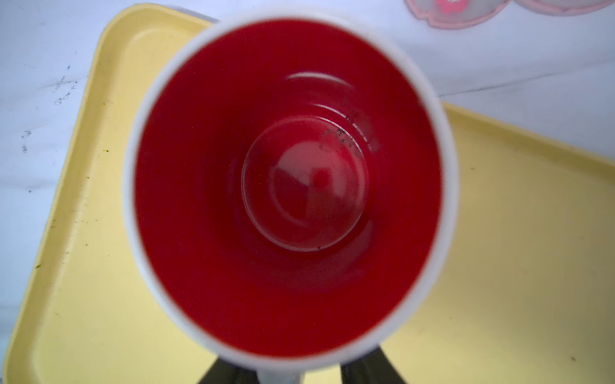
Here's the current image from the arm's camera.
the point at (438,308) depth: 12.5 cm.
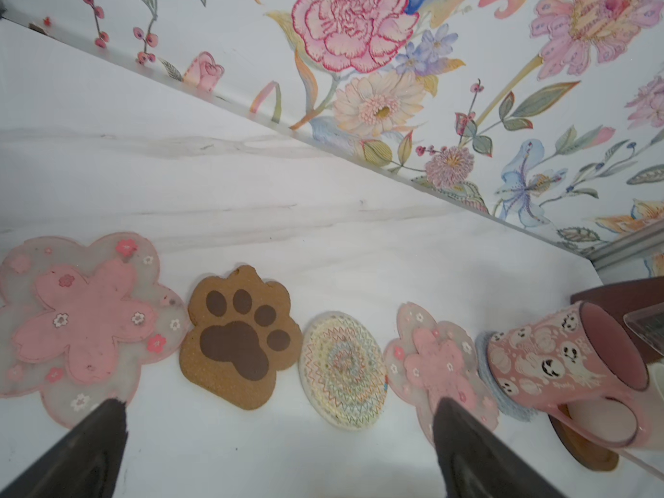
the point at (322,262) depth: 40.1 cm.
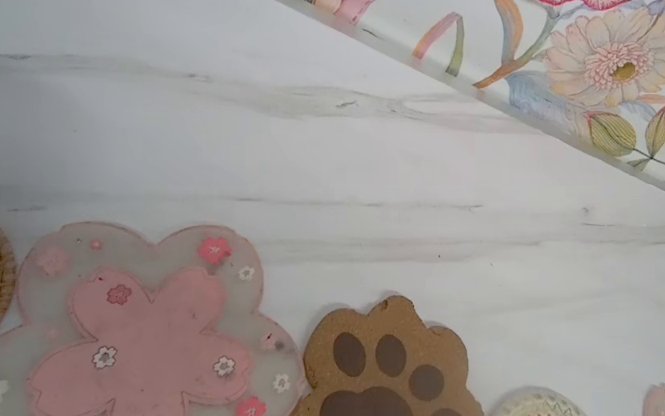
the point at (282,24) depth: 47.4 cm.
